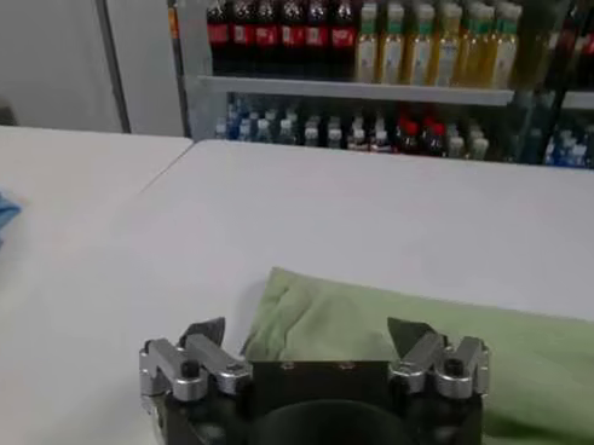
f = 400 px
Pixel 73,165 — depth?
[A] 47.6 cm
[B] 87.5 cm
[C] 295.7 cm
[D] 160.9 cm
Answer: A
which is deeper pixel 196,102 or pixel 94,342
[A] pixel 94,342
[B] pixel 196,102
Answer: B
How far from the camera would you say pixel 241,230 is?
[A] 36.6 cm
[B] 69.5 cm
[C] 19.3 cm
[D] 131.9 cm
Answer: A
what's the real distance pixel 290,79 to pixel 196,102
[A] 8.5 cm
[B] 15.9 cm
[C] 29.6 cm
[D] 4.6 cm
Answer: C
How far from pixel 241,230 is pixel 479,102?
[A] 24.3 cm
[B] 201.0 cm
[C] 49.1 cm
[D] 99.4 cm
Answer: D
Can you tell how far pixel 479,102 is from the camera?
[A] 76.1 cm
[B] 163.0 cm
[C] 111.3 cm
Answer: C
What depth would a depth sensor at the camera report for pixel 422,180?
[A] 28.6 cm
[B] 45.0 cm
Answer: B
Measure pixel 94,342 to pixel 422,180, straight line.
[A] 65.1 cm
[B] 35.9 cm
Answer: B
